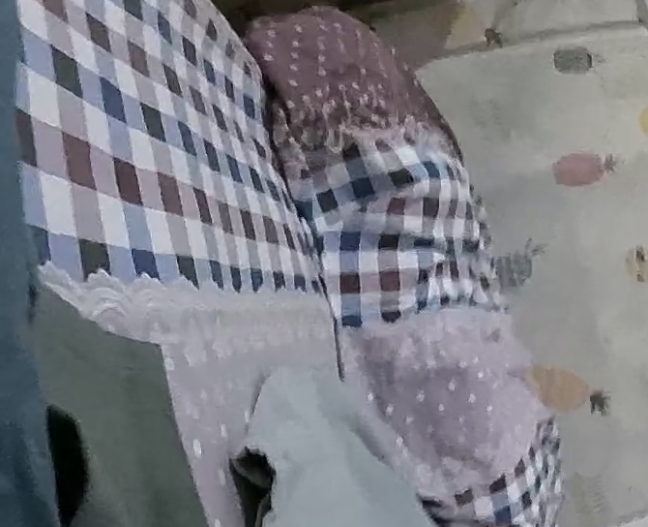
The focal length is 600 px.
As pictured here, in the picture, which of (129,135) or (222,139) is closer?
(129,135)

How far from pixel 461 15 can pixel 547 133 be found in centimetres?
30.5

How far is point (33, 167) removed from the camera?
19.9 centimetres

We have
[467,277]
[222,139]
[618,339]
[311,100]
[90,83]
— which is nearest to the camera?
[90,83]

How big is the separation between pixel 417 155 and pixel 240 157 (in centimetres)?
26.1

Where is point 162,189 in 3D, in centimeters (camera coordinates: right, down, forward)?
(-8.7, -4.3, 32.1)

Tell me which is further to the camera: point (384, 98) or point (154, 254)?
point (384, 98)

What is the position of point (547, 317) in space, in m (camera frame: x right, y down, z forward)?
(0.447, 0.087, 1.135)

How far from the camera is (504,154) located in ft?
3.810

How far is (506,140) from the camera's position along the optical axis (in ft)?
3.810

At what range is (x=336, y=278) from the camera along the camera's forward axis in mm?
677

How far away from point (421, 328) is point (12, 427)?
60.6cm

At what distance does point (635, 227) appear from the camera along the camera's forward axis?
1113 mm

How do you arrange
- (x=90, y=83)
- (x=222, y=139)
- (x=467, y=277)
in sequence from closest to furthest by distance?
(x=90, y=83), (x=222, y=139), (x=467, y=277)

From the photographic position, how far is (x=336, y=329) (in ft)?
2.049

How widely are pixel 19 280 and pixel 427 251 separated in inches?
24.16

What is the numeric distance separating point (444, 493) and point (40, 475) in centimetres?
63.5

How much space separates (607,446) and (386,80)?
86.0 centimetres

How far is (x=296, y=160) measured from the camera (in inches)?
24.87

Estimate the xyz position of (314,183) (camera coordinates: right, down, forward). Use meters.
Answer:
(-0.009, -0.088, 0.652)

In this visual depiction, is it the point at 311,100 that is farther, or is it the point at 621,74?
the point at 621,74

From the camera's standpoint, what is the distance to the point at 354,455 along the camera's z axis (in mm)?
552

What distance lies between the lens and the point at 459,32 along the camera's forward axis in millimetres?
1184
